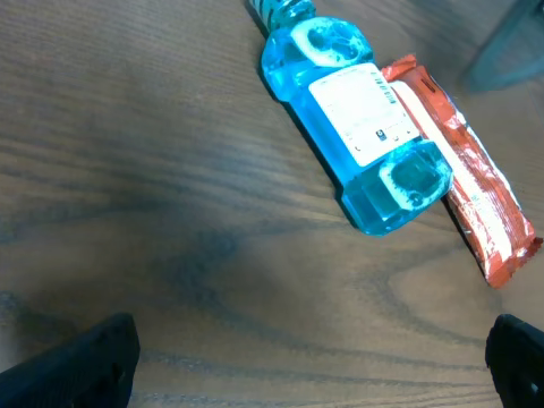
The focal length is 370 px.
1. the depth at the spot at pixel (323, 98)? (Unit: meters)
0.21m
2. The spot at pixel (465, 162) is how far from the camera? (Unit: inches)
10in
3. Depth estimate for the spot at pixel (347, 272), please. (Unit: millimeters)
209mm
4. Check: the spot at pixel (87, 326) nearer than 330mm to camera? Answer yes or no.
Yes
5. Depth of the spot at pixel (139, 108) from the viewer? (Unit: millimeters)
199mm
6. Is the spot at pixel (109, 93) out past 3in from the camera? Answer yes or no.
Yes
